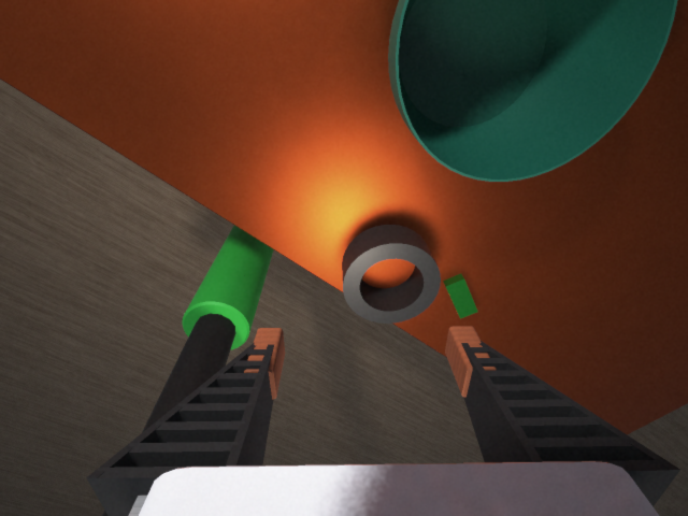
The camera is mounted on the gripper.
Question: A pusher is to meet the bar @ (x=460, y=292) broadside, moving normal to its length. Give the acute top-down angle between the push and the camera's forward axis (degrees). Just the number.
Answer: 62

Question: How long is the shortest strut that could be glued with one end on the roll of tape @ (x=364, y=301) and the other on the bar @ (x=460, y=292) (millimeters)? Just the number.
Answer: 25

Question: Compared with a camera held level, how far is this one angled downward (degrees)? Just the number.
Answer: 59

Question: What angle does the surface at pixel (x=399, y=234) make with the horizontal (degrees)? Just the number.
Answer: 90

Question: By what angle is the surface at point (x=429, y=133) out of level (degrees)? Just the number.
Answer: 75

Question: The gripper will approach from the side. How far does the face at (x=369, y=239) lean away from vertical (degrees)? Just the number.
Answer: 0

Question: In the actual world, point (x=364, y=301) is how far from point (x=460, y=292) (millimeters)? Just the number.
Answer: 137

